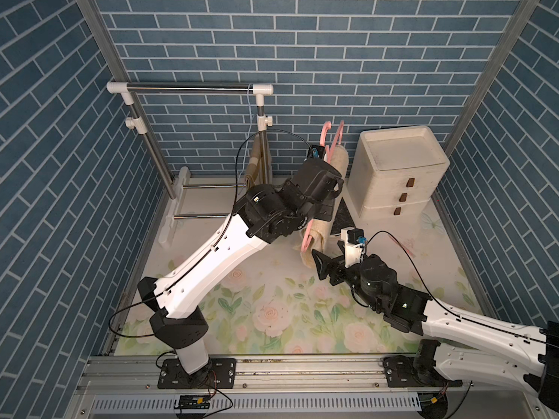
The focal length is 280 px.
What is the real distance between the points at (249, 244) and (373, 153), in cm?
69.5
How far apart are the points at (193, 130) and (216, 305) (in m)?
0.660
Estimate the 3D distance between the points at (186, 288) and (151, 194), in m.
0.844
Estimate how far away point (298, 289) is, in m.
0.908
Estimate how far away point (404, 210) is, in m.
1.060
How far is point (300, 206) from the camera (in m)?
0.441
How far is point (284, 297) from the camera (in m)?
0.890
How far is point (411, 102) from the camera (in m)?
0.997
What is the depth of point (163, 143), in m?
1.130
